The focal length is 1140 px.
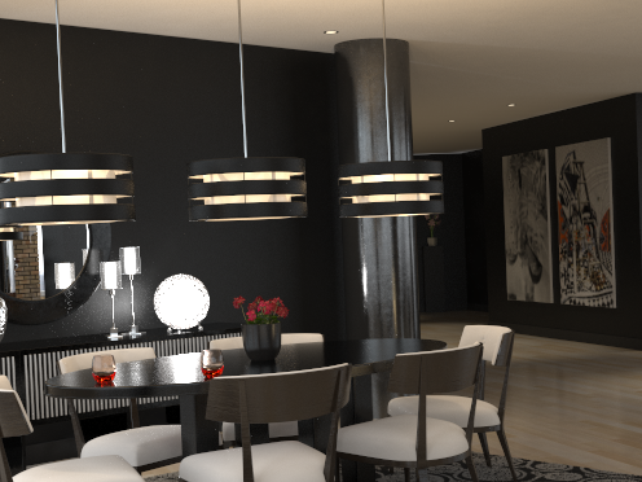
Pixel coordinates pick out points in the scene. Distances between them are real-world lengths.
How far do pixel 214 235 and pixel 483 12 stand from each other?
239 centimetres

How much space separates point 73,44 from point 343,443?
3.52 meters

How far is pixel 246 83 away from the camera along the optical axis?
27.1ft

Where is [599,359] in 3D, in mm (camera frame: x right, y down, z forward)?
(2805, 1191, 11331)

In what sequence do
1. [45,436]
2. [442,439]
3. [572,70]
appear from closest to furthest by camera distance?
1. [442,439]
2. [45,436]
3. [572,70]

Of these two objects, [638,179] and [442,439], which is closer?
[442,439]

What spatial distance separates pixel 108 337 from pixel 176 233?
105 cm

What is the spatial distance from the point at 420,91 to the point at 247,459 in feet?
24.2

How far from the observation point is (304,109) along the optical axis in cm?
860

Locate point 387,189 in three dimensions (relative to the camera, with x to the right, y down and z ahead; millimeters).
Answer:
(326, -247, 5555)

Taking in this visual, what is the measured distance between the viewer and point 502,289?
1507cm

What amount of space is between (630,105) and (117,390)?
8.83m

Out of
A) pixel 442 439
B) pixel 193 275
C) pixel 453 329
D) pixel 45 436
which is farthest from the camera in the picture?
pixel 453 329

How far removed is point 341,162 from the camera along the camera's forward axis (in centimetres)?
840

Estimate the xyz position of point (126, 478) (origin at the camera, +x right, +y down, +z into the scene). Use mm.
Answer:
(-745, 912, 4400)

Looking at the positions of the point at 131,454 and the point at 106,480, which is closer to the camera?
the point at 106,480

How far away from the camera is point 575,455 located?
653 centimetres

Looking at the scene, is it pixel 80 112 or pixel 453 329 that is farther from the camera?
pixel 453 329

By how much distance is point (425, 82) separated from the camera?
10.6 metres

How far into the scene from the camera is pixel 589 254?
42.2 feet

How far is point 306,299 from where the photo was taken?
8.55 metres

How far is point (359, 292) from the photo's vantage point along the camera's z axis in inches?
326

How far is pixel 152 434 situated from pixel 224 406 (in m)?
1.04
